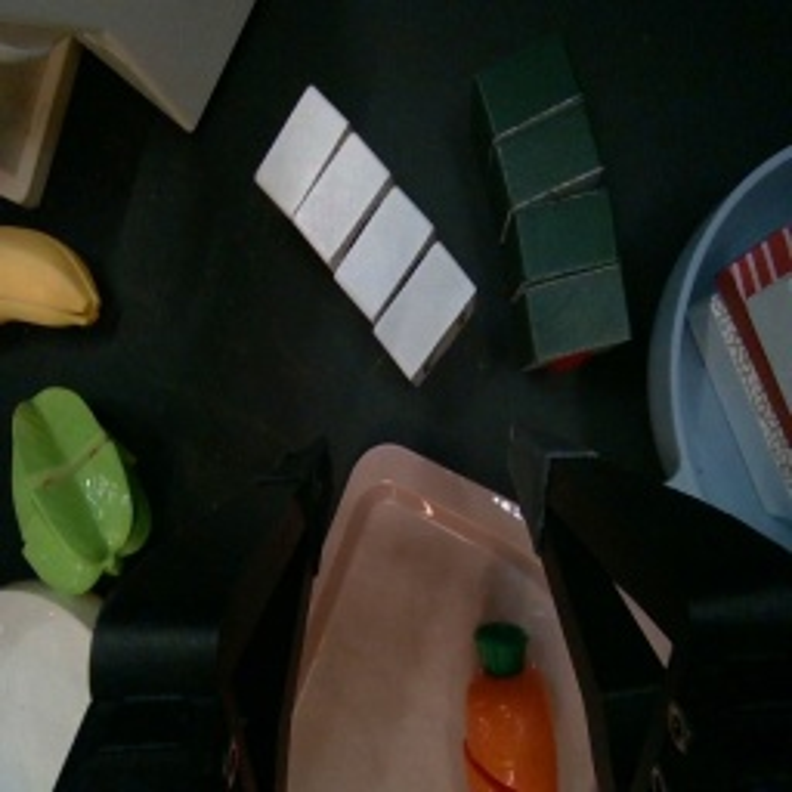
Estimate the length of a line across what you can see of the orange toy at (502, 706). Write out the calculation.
Real span ≈ 3.0 cm
Edge pixels: (468, 706), (549, 706)
Apparent span = 549 − 468 = 81 px
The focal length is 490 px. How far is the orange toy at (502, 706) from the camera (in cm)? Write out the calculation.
Depth = focal length × real span ÷ apparent span = 490 × 3.0 ÷ 81 = 18.1 cm
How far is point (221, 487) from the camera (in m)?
0.227
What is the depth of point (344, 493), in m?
0.209
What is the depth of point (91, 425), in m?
0.207
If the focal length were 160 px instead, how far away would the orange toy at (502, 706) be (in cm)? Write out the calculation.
Depth = focal length × real span ÷ apparent span = 160 × 3.0 ÷ 81 = 5.9 cm
